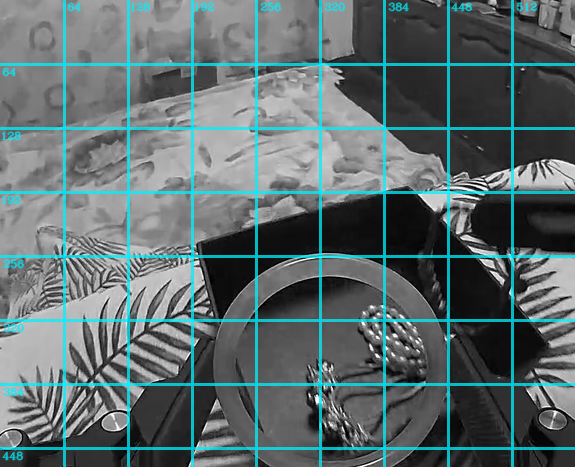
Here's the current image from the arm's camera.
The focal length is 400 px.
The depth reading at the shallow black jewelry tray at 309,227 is 217 millimeters.
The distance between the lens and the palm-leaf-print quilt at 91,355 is 216 millimeters.
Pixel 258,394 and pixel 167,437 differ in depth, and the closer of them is pixel 167,437.
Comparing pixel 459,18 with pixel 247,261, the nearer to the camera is pixel 247,261.
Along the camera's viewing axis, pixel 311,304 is 237 millimeters out.
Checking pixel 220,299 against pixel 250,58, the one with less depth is pixel 220,299.
